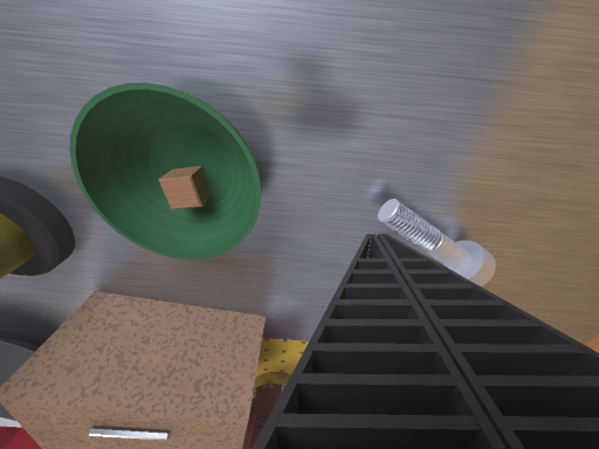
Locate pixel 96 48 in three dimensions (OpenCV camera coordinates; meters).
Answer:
(-0.123, -0.107, 0.150)

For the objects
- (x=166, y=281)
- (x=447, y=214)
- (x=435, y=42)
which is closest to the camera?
(x=435, y=42)

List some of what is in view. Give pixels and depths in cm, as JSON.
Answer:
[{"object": "block", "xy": [186, 187], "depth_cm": 16.7}, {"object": "bowl", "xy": [155, 145], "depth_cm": 17.6}, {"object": "bolt", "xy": [439, 244], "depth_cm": 18.5}, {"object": "box", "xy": [139, 375], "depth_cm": 20.1}]

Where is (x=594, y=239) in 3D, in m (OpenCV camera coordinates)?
(0.253, 0.013, 0.212)

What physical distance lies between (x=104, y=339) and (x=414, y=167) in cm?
29.8

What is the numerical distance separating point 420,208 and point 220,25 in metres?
0.186

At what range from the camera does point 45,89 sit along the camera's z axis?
0.163 metres

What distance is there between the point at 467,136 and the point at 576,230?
0.139 m

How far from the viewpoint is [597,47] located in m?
0.144

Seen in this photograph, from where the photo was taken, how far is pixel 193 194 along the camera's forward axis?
16.9cm

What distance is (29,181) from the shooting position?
0.197m

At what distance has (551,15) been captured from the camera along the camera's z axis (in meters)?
0.137

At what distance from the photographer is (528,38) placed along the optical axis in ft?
0.468

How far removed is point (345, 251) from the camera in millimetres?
225

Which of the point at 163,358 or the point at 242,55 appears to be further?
the point at 163,358

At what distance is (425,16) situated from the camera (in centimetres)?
13.9

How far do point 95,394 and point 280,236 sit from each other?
0.597ft

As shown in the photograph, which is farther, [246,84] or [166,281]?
[166,281]
